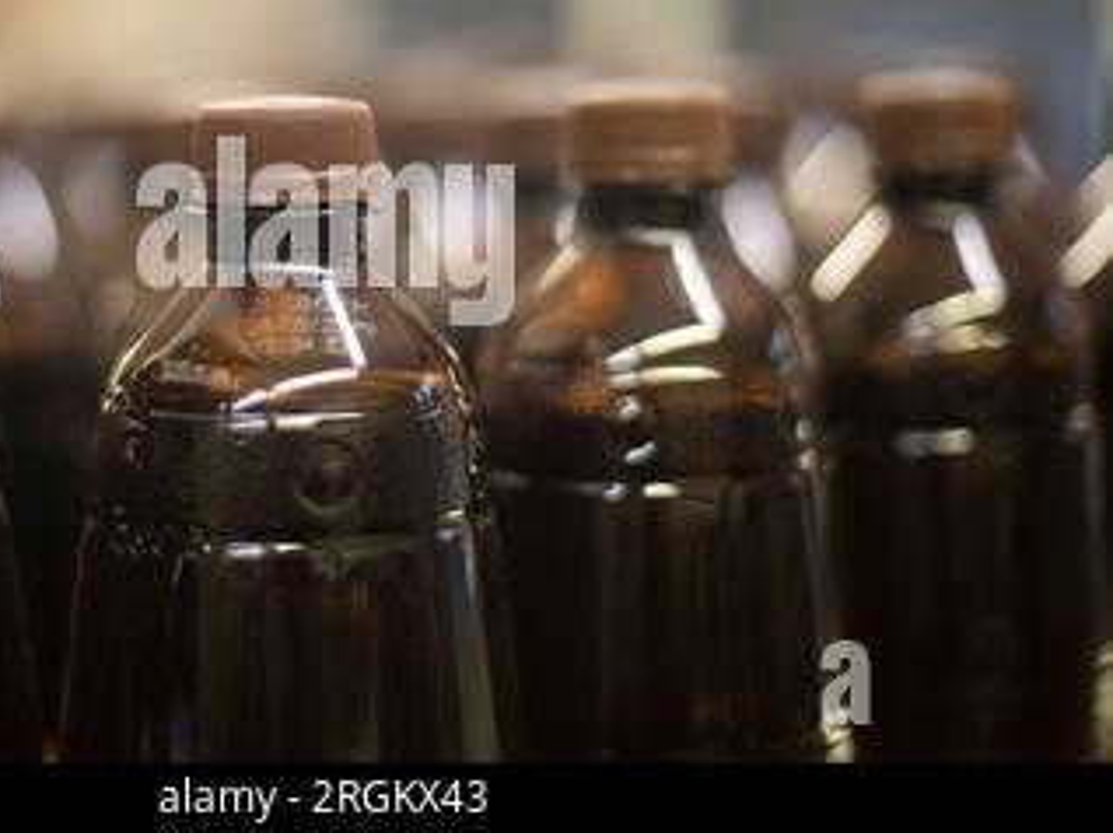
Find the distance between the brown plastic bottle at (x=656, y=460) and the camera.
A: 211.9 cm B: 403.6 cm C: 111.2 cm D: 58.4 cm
D
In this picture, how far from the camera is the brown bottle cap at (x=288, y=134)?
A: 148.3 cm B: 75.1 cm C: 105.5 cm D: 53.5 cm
D
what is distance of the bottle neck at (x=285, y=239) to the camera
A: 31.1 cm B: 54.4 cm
B
